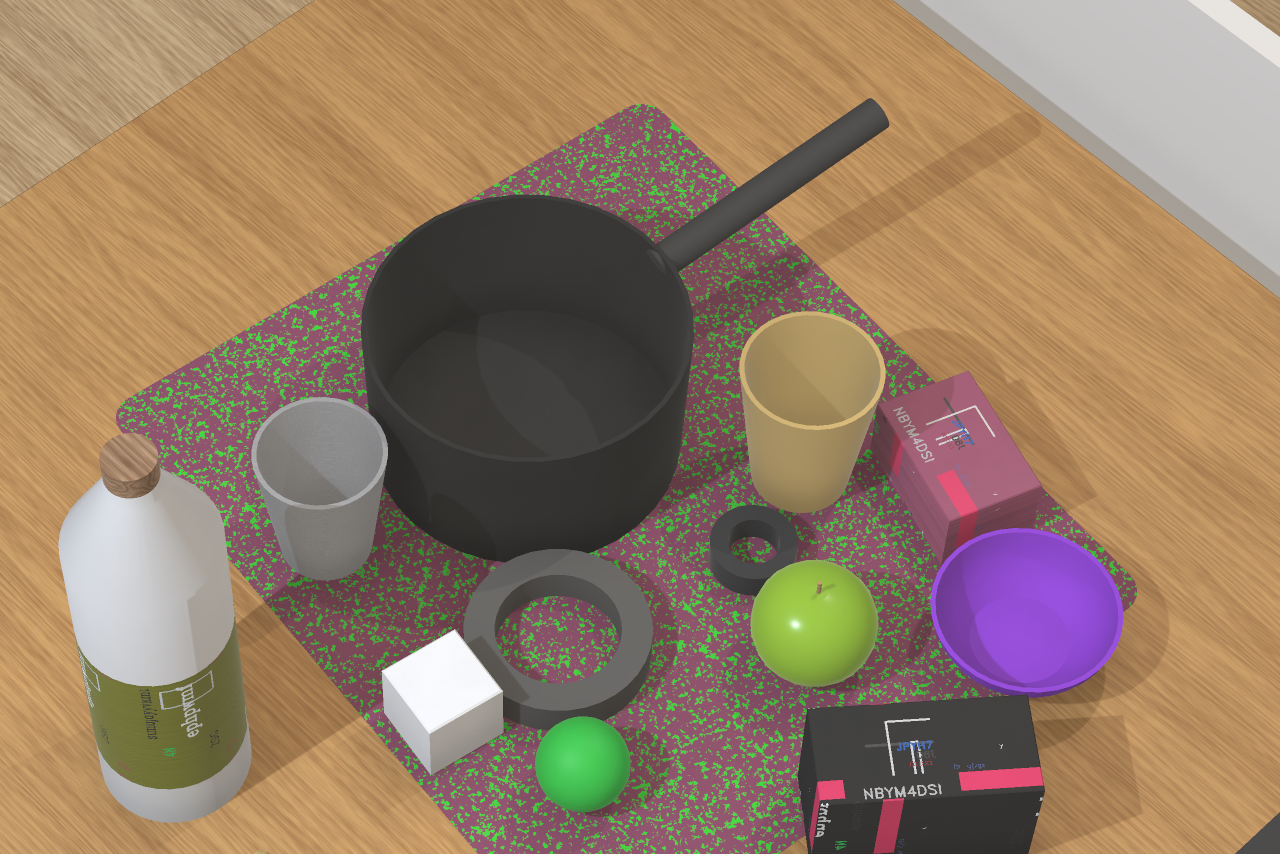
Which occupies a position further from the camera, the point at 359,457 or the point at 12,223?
the point at 12,223

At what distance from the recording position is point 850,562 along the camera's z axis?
6.898ft

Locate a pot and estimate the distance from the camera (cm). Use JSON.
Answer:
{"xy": [548, 358], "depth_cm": 217.9}

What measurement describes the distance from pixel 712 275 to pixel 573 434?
0.158 m

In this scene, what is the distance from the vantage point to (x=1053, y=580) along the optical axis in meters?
2.083

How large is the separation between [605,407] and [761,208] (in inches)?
6.45

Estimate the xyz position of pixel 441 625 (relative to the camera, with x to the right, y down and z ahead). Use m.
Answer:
(-0.120, 0.120, 2.067)

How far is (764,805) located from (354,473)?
32.2 centimetres

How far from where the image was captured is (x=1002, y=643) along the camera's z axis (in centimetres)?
206.8

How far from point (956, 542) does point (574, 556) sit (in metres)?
0.233

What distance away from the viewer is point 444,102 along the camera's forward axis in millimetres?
2303

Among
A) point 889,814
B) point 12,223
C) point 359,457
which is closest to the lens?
point 889,814

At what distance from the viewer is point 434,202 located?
2.254m

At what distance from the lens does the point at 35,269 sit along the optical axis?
7.256 feet

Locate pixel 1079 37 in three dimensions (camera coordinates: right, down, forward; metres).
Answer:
(0.295, -0.261, 2.297)

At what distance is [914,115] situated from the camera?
231.0cm

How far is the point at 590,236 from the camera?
6.983ft

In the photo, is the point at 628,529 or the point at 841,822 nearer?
the point at 841,822
